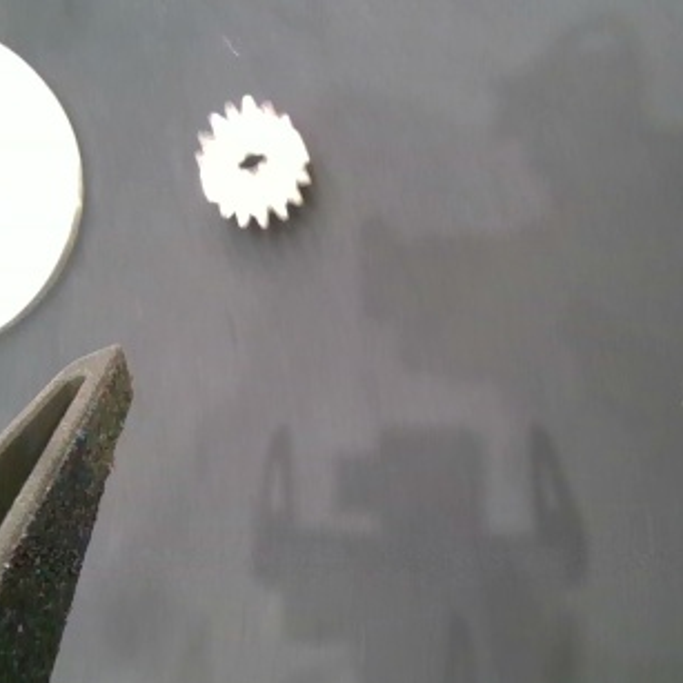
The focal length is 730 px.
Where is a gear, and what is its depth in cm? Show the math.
Position in the image: (254, 163)
Edge pixels: (225, 110), (278, 216)
Apparent size = √((278 - 225)² + (216 - 110)²) = 119 px
Physical size ≈ 4.8 cm
Depth = focal length × physical size / apparent size = 730 × 4.8 / 119 = 29.4 cm
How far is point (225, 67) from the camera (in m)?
0.308
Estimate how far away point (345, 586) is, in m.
0.298
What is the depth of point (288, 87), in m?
0.305
